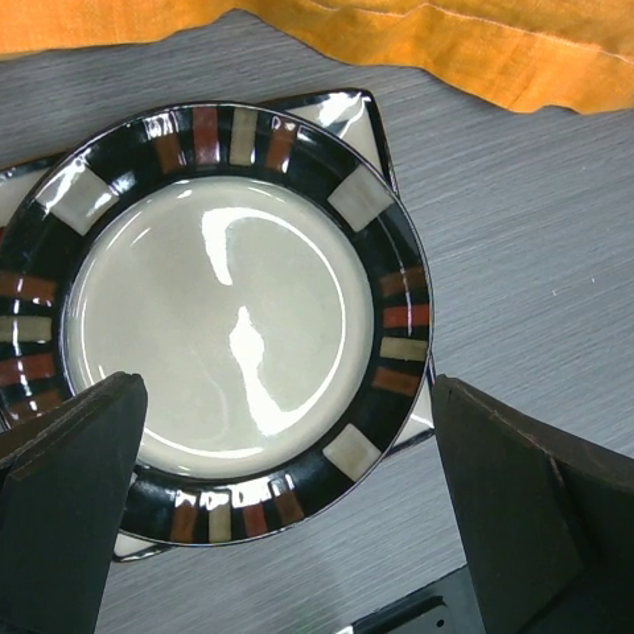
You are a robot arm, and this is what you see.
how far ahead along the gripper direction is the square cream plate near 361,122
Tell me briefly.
Approximately 17.4 centimeters.

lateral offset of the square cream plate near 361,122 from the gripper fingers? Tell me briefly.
Roughly 3.8 centimeters to the right.

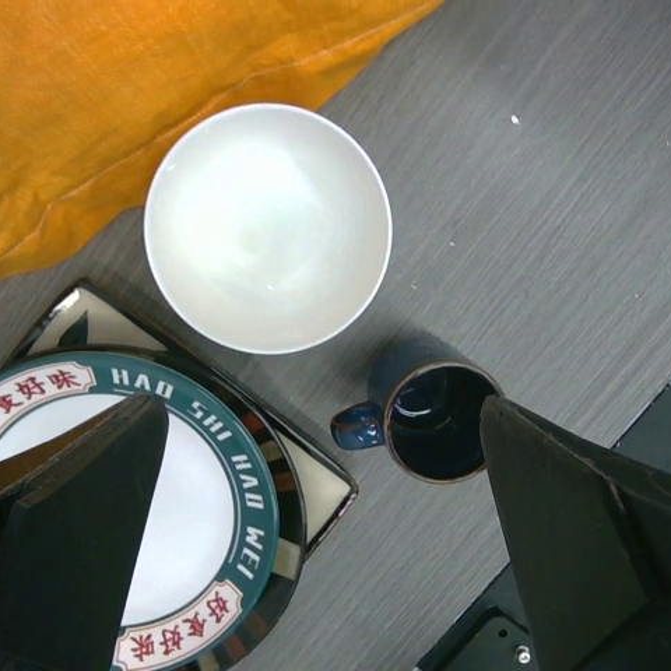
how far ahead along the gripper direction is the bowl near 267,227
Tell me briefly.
Approximately 16.5 centimeters.

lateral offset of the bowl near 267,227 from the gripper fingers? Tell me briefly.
Roughly 3.3 centimeters to the left.

